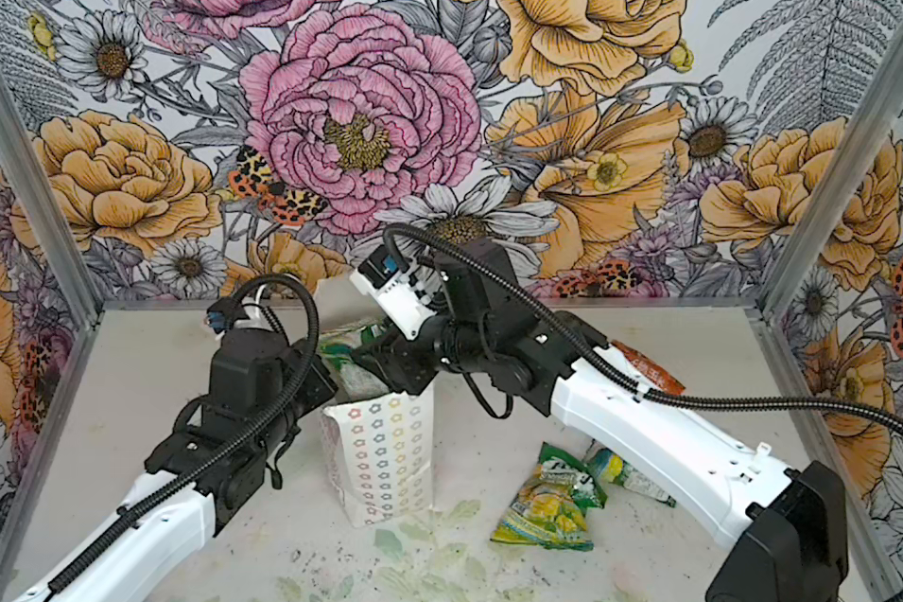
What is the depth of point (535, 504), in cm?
95.1
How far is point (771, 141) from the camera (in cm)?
104.7
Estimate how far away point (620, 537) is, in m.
0.965
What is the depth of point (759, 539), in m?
0.475
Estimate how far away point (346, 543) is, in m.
0.958
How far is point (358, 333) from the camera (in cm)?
80.5
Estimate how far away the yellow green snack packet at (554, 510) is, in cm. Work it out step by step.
Actual span ≈ 10.7 cm
Edges: (519, 489), (589, 530)
Apparent span = sqrt((589 - 519)^2 + (530 - 489)^2) = 81 px
Focal length ≈ 720 px
Depth = focal length * actual span / apparent span = 720 * 10.7 / 81 = 95.1 cm
